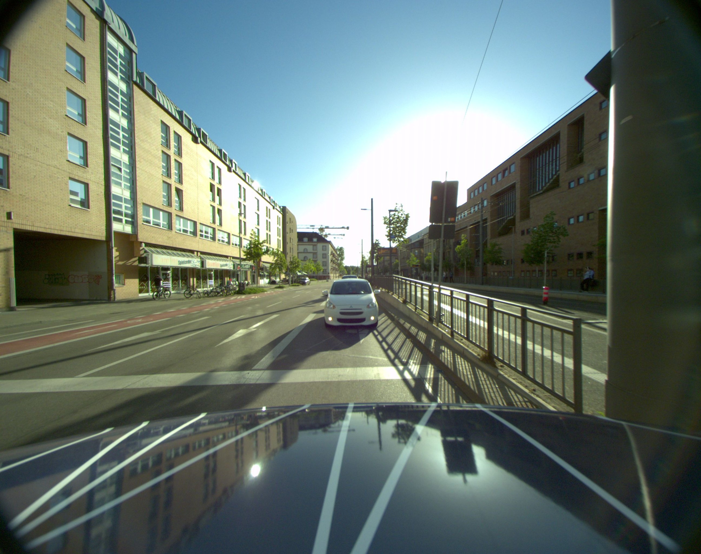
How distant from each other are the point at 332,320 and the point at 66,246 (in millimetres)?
22961

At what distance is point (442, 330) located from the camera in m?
5.59

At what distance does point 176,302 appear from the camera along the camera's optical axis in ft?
61.4

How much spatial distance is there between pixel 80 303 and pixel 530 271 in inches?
1949

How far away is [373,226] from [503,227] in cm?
3312

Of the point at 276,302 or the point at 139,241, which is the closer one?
the point at 276,302

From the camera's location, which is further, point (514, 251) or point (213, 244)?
point (514, 251)

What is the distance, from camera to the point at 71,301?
17188 millimetres

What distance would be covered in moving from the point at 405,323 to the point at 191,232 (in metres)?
28.5

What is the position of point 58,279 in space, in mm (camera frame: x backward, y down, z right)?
(-17776, -3, -21228)

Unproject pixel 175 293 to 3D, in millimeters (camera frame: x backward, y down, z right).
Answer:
(-25294, 1444, -18105)

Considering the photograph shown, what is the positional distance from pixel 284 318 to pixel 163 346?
14.3ft

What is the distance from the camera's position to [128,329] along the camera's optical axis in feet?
28.9

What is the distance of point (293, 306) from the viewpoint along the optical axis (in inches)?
564

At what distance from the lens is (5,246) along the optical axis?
12.4m

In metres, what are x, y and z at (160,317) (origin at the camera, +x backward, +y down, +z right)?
(-11.71, 1.78, -9.11)

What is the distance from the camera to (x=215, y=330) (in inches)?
325

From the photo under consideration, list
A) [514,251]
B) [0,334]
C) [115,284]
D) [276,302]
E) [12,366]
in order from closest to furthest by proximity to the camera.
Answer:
[12,366]
[0,334]
[276,302]
[115,284]
[514,251]

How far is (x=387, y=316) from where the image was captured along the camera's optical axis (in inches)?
378

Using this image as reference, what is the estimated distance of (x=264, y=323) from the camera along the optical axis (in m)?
9.23

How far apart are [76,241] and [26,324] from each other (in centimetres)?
1098

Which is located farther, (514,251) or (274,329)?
(514,251)

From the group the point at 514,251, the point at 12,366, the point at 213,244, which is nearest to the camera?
the point at 12,366
